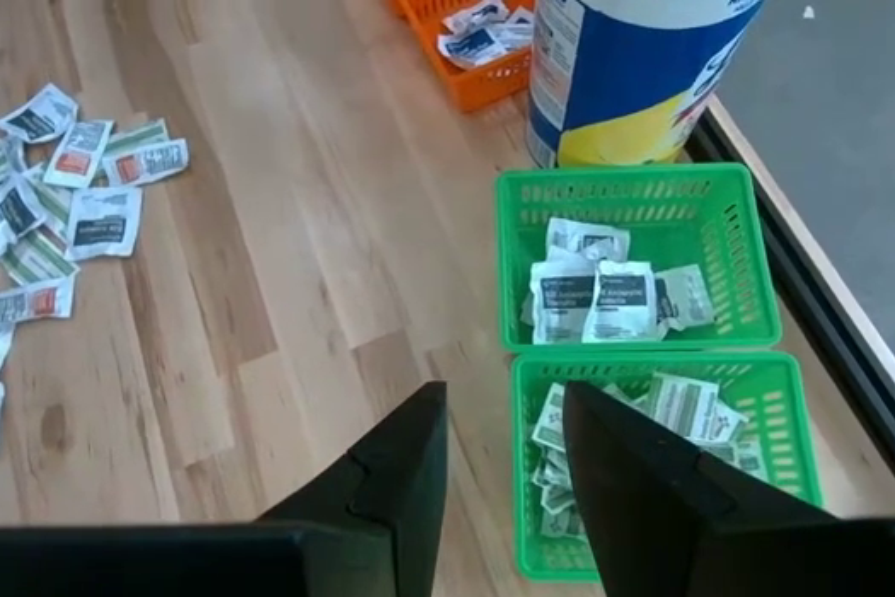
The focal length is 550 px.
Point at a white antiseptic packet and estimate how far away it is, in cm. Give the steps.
Pixel: (103, 224)
Opposite edges: (69, 224), (138, 224)
Size in pixels = 138 - 69 = 69 px
True size ~ 5.2 cm
Distance from the camera = focal length * true size / size in pixels = 550 * 5.2 / 69 = 41.4 cm
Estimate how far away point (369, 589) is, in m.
0.049
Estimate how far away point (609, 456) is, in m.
0.080
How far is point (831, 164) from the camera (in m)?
1.333
